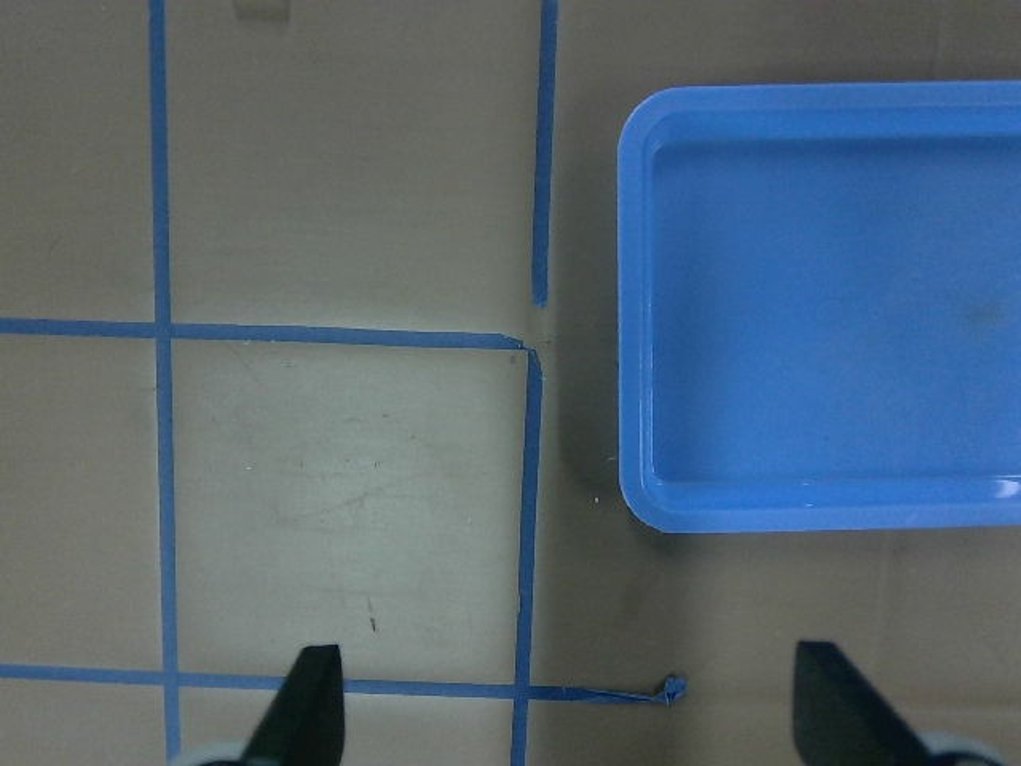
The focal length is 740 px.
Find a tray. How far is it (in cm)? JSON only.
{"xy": [820, 235], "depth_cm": 46.6}
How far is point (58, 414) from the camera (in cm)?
48.6
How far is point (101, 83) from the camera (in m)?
0.459
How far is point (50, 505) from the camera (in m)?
0.494
